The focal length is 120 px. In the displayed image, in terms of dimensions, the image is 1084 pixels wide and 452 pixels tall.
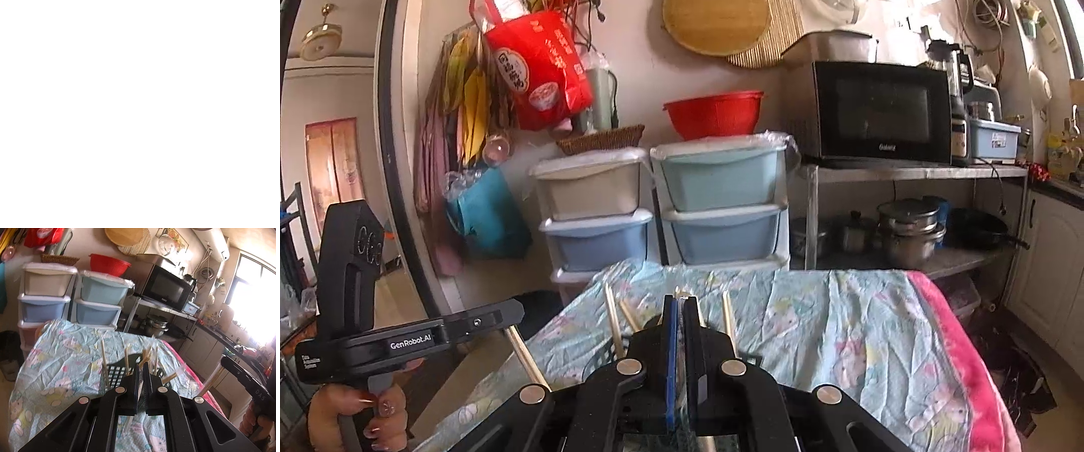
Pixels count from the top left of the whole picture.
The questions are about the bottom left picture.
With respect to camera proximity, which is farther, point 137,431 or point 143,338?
point 143,338

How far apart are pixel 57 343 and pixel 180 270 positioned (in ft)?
5.30

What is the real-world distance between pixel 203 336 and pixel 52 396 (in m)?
1.73

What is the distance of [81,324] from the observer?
684mm

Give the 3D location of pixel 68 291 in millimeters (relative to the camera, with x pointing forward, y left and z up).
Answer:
(551, 407, 286)

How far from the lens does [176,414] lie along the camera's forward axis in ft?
0.17

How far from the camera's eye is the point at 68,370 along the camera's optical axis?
32.3 cm

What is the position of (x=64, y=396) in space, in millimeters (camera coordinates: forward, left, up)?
(239, 198, -151)

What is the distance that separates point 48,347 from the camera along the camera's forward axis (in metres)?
0.35

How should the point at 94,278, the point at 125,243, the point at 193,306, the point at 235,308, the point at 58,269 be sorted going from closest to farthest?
1. the point at 58,269
2. the point at 94,278
3. the point at 125,243
4. the point at 193,306
5. the point at 235,308

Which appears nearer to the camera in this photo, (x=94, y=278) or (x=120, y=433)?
(x=120, y=433)

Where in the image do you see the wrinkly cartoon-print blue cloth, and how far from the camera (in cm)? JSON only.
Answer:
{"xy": [63, 355], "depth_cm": 36.3}

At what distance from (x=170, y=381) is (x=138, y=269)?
2.725ft

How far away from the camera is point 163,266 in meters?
0.73

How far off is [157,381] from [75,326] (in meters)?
0.59

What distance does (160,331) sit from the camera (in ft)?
3.72

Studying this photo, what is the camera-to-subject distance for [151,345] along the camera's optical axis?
67.7 cm

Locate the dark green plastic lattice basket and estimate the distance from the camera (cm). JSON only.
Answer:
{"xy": [116, 372], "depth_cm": 28.5}

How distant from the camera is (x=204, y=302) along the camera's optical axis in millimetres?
1656
